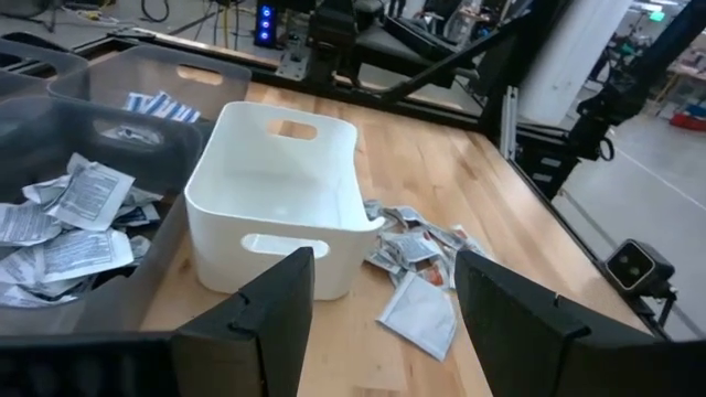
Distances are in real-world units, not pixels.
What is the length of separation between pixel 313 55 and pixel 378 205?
1.188 ft

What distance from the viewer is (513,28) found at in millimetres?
653

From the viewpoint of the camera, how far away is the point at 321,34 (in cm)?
61.7

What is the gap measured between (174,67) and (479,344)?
1.594 ft

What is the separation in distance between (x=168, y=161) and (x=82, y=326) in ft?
0.616

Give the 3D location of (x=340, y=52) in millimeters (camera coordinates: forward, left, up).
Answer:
(644, 28, 271)

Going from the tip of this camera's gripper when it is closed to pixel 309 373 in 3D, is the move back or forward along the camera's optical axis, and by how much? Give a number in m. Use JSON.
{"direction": "forward", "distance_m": 0.136}

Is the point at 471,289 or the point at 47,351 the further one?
the point at 471,289

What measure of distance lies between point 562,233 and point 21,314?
536 mm

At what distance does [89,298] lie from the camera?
0.163 meters

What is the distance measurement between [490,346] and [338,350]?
7.93 inches

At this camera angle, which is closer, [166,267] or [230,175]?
[166,267]

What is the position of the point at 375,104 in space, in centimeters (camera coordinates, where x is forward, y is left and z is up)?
(70.6, -3.9, 19.4)

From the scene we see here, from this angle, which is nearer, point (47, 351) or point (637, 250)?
point (47, 351)

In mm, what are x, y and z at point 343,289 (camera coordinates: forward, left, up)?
(284, 10, -69)

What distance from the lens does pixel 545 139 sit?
731 mm

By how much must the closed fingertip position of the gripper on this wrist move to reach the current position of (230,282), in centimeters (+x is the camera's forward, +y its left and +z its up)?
(15.0, 10.2, -3.9)

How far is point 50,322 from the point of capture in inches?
6.11

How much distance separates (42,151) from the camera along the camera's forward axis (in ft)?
0.952

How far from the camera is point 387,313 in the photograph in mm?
303

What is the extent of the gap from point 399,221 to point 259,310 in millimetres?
352

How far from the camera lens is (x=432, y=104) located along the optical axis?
29.63 inches

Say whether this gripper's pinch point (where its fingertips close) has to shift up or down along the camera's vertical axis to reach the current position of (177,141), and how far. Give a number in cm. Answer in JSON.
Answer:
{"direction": "up", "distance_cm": 7.3}

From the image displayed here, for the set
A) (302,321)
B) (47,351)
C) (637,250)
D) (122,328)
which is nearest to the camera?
(47,351)

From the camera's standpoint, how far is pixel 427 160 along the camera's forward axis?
1.933 ft

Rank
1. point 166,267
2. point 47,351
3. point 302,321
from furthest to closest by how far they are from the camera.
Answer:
point 166,267 > point 302,321 > point 47,351

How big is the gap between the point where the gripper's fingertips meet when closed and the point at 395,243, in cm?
26.8
